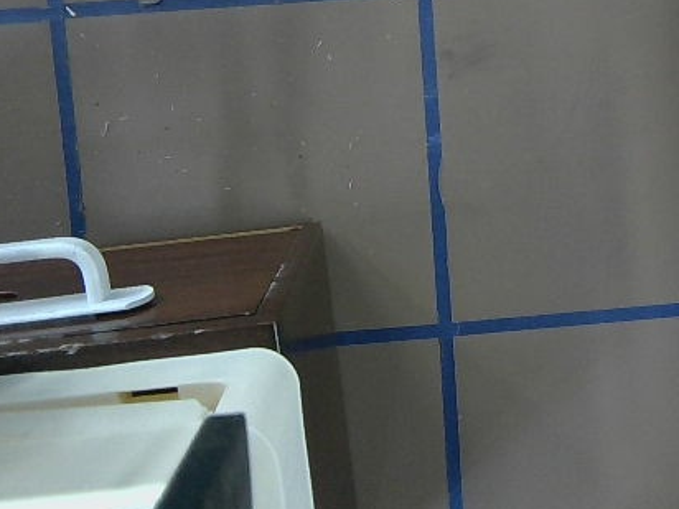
Taken left-right from the claw, the long white bar handle at (98, 298) is located 16.7 cm left.
The remaining forward travel before the fingers are even with the long white bar handle at (98, 298) is 20.2 cm.
